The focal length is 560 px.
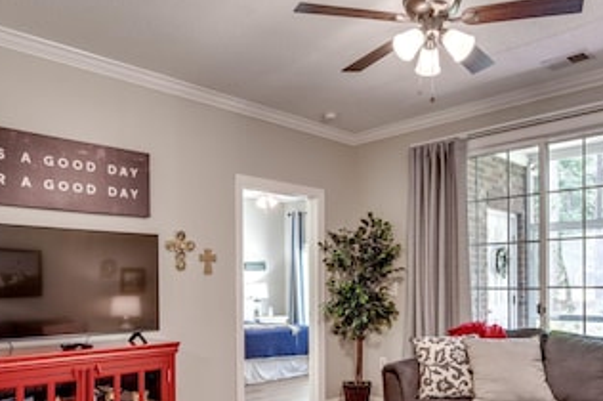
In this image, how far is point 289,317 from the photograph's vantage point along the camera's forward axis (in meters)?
9.79

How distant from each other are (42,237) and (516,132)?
3631 mm

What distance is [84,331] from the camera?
11.5ft

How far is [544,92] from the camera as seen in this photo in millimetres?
4467

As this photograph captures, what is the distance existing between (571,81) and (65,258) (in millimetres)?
3815

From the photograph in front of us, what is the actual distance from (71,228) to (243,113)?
1813 millimetres

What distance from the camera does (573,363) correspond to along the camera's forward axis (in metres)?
3.31

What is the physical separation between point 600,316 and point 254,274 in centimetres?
698

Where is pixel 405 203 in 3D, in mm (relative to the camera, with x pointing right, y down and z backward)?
(1021, 44, -5389)

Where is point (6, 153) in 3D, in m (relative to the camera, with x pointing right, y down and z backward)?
(-1.77, -0.26, -3.55)

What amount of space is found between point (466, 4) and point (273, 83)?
5.40 ft

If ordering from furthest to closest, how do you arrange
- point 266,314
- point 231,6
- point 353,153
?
1. point 266,314
2. point 353,153
3. point 231,6

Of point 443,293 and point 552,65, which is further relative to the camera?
point 443,293

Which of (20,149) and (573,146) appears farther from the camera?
(573,146)

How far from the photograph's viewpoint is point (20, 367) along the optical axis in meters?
3.01

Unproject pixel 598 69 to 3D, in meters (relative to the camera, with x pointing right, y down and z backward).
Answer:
(2.18, -0.95, -4.08)

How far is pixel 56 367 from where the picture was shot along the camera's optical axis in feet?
10.3

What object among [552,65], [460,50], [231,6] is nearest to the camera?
[460,50]

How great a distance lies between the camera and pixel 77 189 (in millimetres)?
3829

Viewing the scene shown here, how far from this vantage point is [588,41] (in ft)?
12.0

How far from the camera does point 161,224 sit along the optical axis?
4.25 m

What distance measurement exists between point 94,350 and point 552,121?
3.73 meters

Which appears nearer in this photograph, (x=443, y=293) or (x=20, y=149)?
(x=20, y=149)
